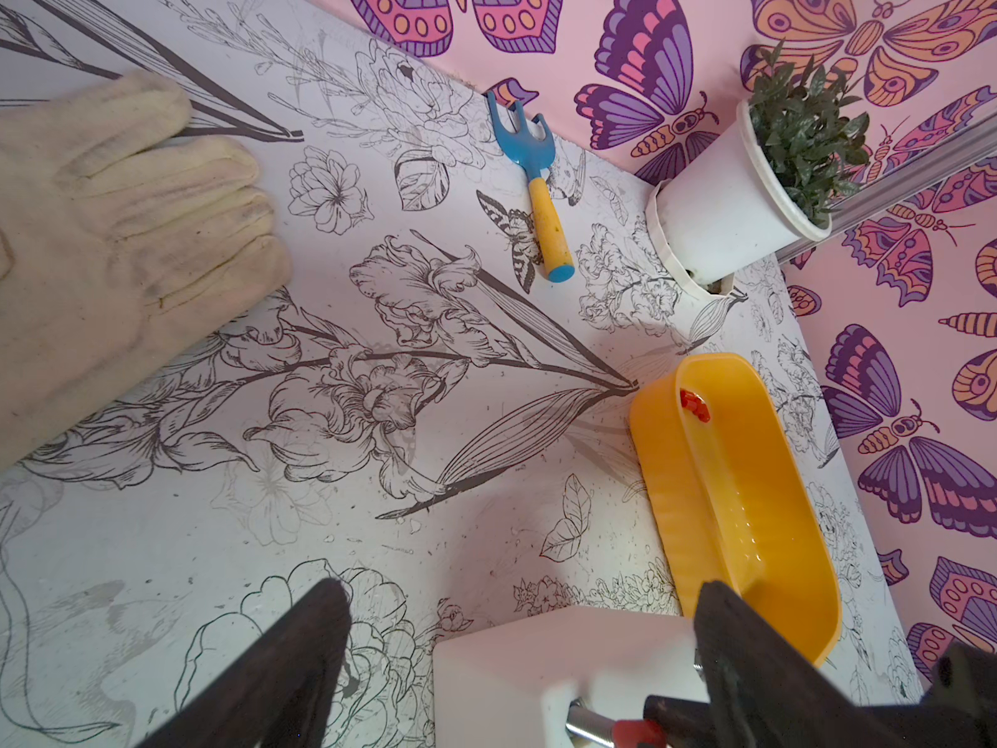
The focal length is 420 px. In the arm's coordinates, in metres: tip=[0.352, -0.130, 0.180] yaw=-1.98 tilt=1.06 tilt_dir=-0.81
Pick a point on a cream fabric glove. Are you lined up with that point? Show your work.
Cream fabric glove: at (111, 245)
Going straight down, the gripper lands at: (343, 597)
Offset right in the image ≈ -0.138 m
Offset up in the image ≈ 0.145 m
Image right, in the arm's axes = (cos(yaw), sin(yaw)) = (cos(-1.98), sin(-1.98)) = (-0.398, -0.917)
Image up, in the arm's axes = (-sin(yaw), cos(yaw)) = (0.917, -0.398)
Move = offset right · image right + offset up · image up = -0.138 · (-0.398, -0.917) + 0.145 · (0.917, -0.398) = (0.188, 0.069) m
New position = tip + move = (0.352, -0.130) + (0.188, 0.069) = (0.540, -0.061) m
Length of the move = √(0.188² + 0.069²) = 0.200 m
Lined up (within 0.02 m)? 0.200 ≥ 0.02, so no
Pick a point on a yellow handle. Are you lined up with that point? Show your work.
Yellow handle: at (559, 263)
Going straight down, the gripper lands at: (343, 597)
Offset right in the image ≈ 0.132 m
Offset up in the image ≈ 0.246 m
Image right, in the arm's axes = (cos(yaw), sin(yaw)) = (cos(-1.98), sin(-1.98)) = (-0.398, -0.917)
Image up, in the arm's axes = (-sin(yaw), cos(yaw)) = (0.917, -0.398)
Move = offset right · image right + offset up · image up = 0.132 · (-0.398, -0.917) + 0.246 · (0.917, -0.398) = (0.173, -0.219) m
New position = tip + move = (0.352, -0.130) + (0.173, -0.219) = (0.525, -0.349) m
Length of the move = √(0.173² + (-0.219)²) = 0.279 m
Lined up (within 0.02 m)? 0.279 ≥ 0.02, so no
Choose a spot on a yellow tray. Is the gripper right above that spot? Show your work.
Yellow tray: at (734, 515)
Going straight down, the gripper lands at: (343, 597)
Offset right in the image ≈ 0.379 m
Offset up in the image ≈ 0.067 m
Image right, in the arm's axes = (cos(yaw), sin(yaw)) = (cos(-1.98), sin(-1.98)) = (-0.398, -0.917)
Image up, in the arm's axes = (-sin(yaw), cos(yaw)) = (0.917, -0.398)
Move = offset right · image right + offset up · image up = 0.379 · (-0.398, -0.917) + 0.067 · (0.917, -0.398) = (-0.089, -0.374) m
New position = tip + move = (0.352, -0.130) + (-0.089, -0.374) = (0.263, -0.504) m
Length of the move = √((-0.089)² + (-0.374)²) = 0.384 m
Lined up (within 0.02 m)? 0.384 ≥ 0.02, so no
